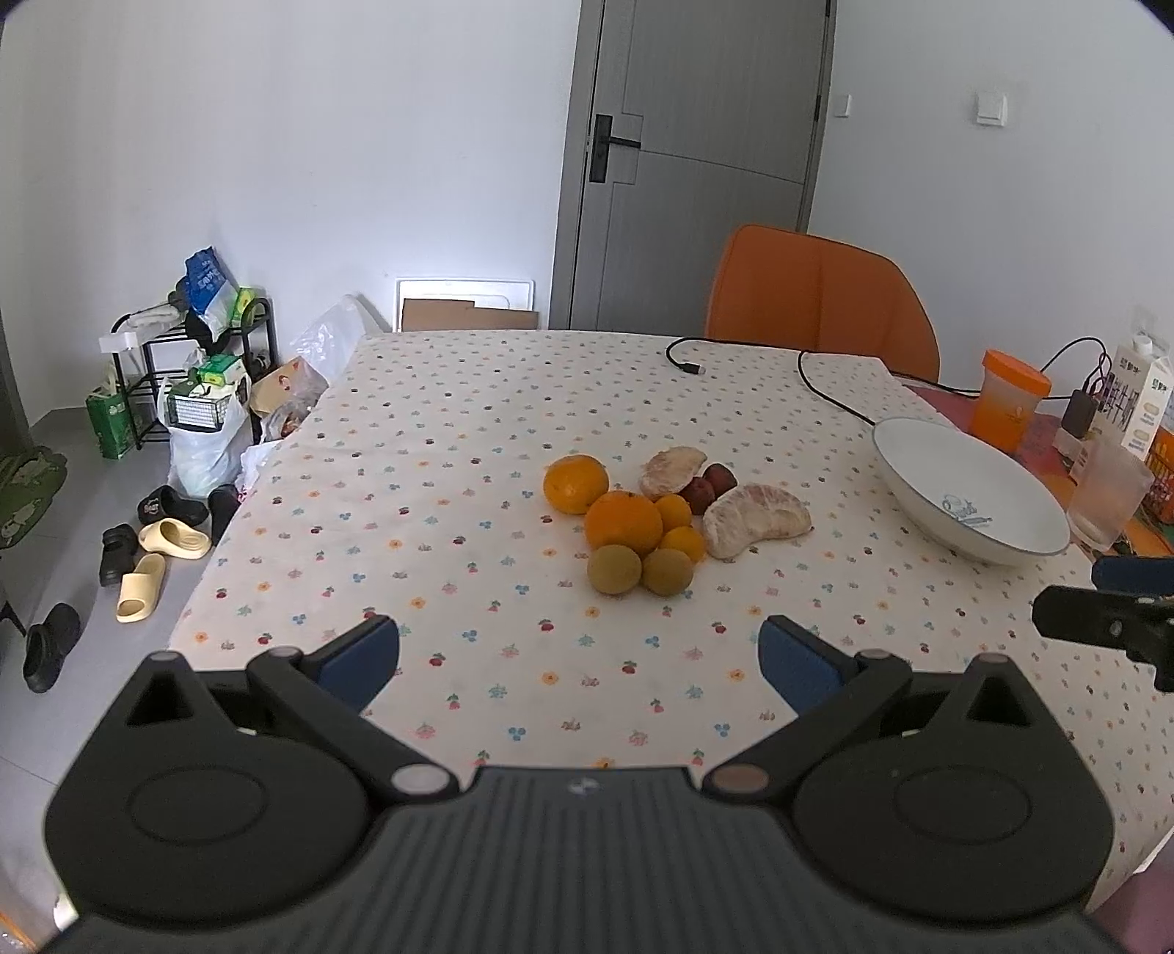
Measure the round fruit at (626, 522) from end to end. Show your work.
Actual span ~ 4.2 cm
Edge pixels: (585, 516), (661, 528)
Span in the image = sqrt((661 - 585)**2 + (528 - 516)**2) = 77 px
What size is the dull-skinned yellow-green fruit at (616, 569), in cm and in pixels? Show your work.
Actual span ~ 2.9 cm
Edge pixels: (587, 569), (642, 569)
Span in the image = 642 - 587 = 55 px
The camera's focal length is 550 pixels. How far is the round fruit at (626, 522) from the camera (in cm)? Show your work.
Depth = focal length * actual span / span in the image = 550 * 4.2 / 77 = 30.0 cm
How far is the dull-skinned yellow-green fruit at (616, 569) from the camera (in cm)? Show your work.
Depth = focal length * actual span / span in the image = 550 * 2.9 / 55 = 29.0 cm
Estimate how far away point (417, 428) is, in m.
0.412
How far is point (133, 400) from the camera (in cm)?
154.8
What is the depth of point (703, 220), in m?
1.654
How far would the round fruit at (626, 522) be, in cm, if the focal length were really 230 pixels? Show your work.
Depth = focal length * actual span / span in the image = 230 * 4.2 / 77 = 12.5 cm
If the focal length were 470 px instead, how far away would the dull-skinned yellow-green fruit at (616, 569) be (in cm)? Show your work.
Depth = focal length * actual span / span in the image = 470 * 2.9 / 55 = 24.8 cm
